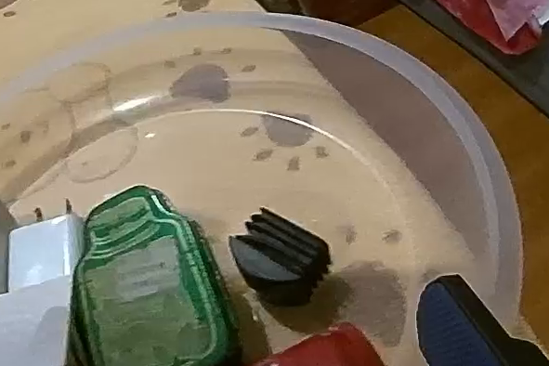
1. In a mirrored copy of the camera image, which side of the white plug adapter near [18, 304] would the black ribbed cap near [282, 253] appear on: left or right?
left
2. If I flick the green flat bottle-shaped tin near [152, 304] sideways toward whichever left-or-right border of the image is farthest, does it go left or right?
right
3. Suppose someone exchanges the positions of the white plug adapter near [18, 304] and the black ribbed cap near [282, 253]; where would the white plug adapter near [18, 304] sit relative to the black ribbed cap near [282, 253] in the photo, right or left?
right
